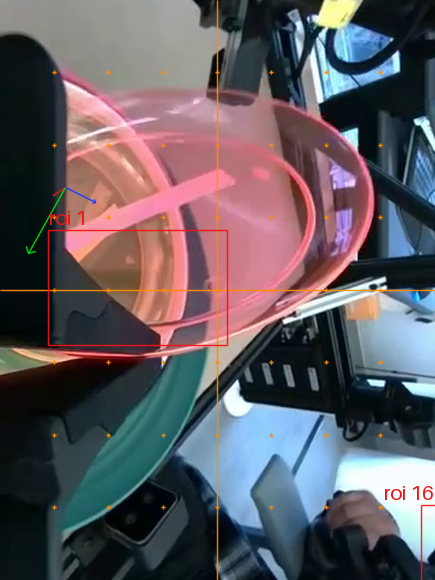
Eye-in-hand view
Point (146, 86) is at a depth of 33 centimeters.
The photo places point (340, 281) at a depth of 56 centimeters.
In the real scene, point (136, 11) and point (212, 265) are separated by 29 centimeters, point to point.
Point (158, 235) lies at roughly 14 centimeters from the camera.
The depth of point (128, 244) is 14 centimeters.
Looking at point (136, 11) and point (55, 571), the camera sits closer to point (55, 571).
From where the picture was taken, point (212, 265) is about 13 centimeters away.
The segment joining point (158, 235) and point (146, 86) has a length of 25 centimeters.
